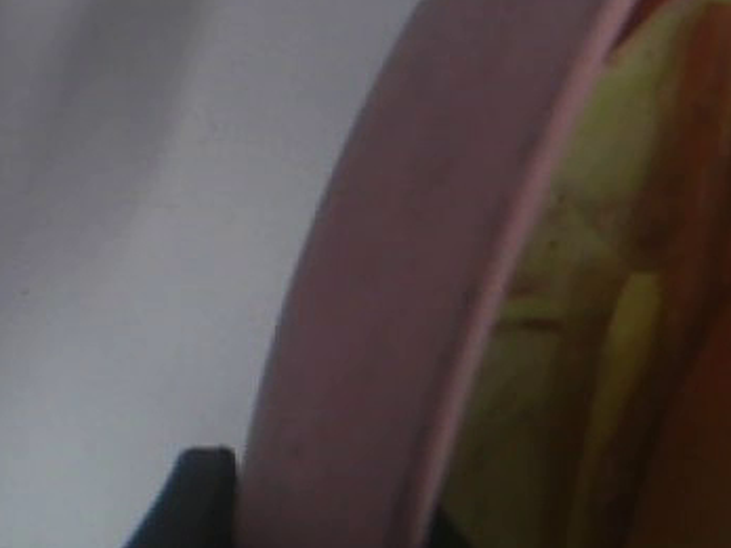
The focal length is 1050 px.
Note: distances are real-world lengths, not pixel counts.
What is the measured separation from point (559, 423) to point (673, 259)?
0.022 metres

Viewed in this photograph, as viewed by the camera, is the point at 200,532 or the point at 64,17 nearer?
the point at 200,532

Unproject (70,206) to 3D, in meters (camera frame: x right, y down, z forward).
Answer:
(-0.066, -0.015, 0.231)

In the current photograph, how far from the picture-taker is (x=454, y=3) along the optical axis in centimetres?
8.9

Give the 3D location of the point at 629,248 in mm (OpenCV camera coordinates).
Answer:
(29, -3, 121)

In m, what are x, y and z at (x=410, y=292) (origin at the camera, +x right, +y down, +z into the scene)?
(0.003, 0.001, 0.079)

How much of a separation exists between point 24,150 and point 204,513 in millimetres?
143

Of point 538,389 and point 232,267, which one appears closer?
point 538,389

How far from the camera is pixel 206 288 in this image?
26.6cm

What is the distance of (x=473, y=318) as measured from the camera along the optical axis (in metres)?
0.074

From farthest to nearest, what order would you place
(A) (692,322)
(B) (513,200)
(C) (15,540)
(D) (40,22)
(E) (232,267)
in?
(E) (232,267) > (C) (15,540) > (D) (40,22) > (A) (692,322) > (B) (513,200)

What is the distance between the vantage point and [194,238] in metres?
0.259

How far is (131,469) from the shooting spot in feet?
0.862

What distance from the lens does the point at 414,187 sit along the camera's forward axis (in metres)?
0.082

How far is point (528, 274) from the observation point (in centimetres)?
12.0

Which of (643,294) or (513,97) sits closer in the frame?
(513,97)

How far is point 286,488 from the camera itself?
0.282 feet

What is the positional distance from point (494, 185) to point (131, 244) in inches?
7.15

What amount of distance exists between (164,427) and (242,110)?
0.274 ft

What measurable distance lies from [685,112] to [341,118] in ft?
0.567

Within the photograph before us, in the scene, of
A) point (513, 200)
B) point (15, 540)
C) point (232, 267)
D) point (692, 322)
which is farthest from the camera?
point (232, 267)

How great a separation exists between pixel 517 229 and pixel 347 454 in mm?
22

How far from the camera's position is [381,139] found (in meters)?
0.088
